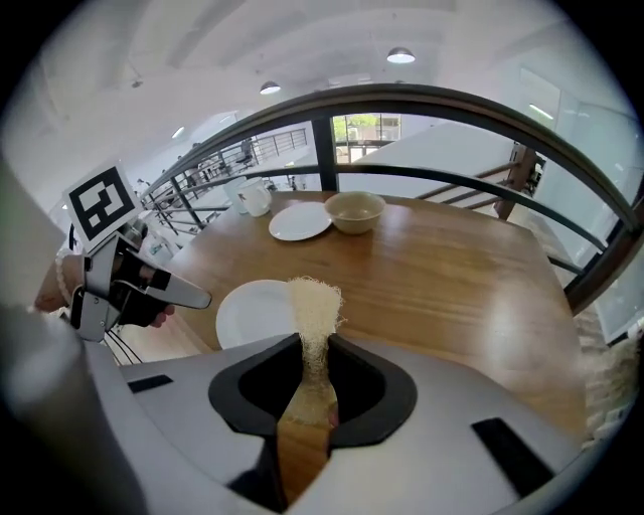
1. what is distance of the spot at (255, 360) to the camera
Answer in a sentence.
The camera is separated from the spot at (255, 360) by 6.2 cm.
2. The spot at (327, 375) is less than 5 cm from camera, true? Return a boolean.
False
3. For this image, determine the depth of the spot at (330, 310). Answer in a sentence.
The camera's distance to the spot at (330, 310) comes out to 10.4 cm.
